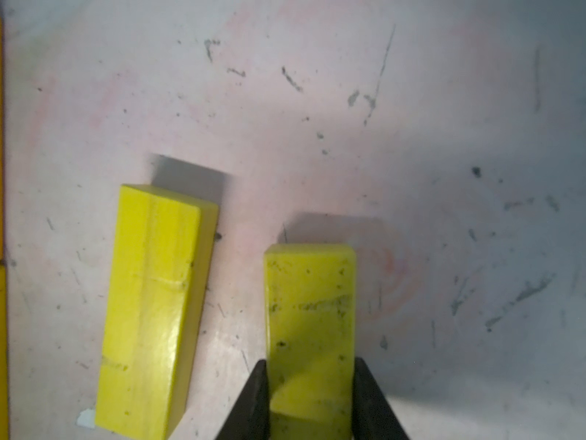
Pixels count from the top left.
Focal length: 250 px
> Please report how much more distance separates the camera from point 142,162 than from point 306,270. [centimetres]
2.6 centimeters.
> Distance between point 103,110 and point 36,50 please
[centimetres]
3.3 centimeters.
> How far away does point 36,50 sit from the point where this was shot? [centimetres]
10.3 centimeters.
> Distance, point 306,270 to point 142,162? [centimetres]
7.7 centimeters.
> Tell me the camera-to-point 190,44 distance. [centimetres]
9.4 centimeters.
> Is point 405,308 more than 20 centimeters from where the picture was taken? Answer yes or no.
No.
